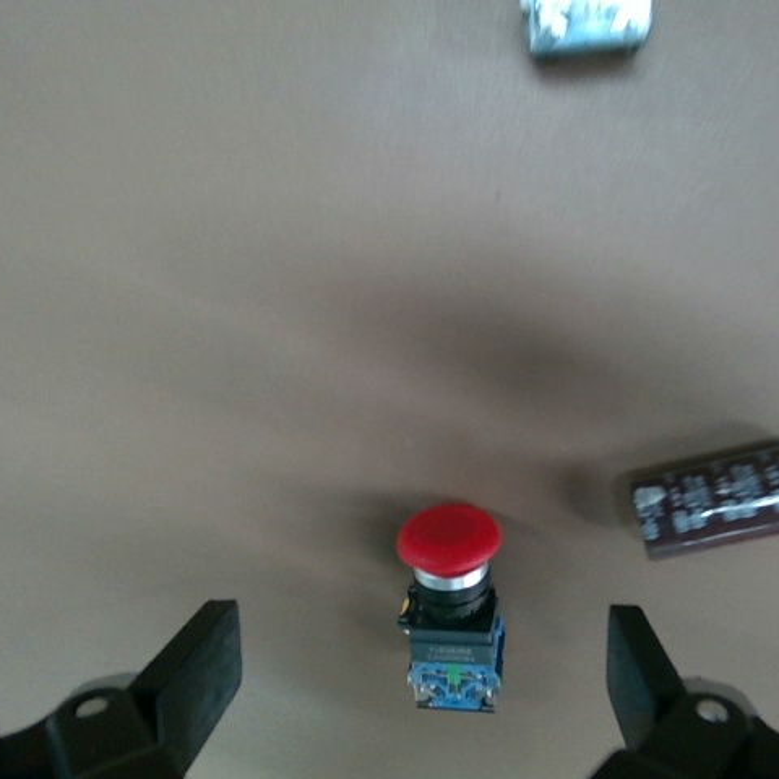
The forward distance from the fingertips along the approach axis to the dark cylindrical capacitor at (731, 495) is 2.0 inches.
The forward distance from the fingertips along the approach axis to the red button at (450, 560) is 2.3 inches.
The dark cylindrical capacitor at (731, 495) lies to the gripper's right.
